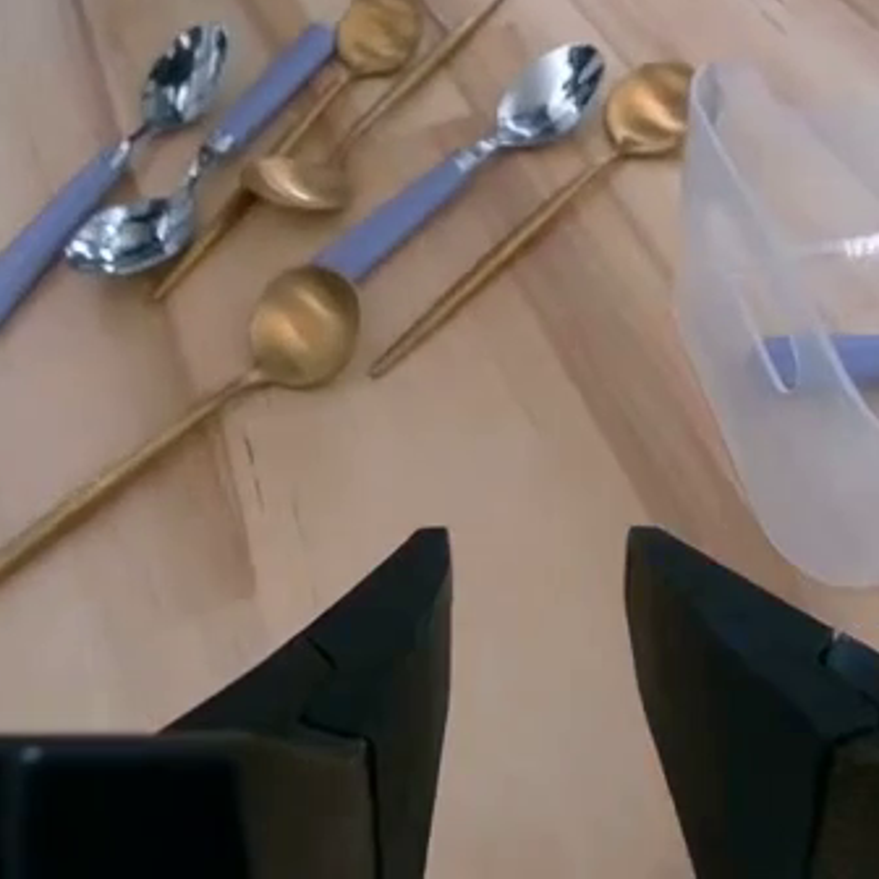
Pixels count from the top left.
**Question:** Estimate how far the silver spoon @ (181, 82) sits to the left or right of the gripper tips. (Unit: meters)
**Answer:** Left: 0.126m

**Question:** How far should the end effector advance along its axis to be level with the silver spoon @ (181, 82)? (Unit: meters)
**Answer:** 0.264m

